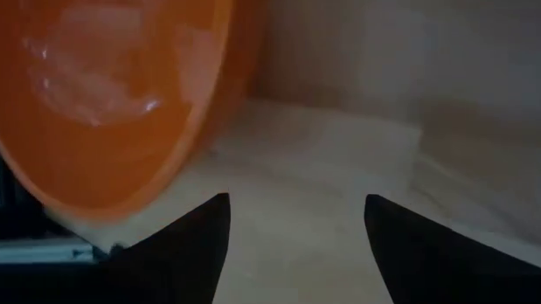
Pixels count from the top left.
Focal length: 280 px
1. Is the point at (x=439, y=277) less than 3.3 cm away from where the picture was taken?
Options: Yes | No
No
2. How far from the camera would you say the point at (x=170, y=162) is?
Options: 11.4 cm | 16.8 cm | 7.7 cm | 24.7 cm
11.4 cm
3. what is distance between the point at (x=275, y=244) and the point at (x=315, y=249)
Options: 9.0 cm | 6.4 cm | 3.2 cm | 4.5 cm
3.2 cm
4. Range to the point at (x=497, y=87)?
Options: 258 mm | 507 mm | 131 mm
131 mm
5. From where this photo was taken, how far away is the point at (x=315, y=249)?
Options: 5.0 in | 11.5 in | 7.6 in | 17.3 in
7.6 in
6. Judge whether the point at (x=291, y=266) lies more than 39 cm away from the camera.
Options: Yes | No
No
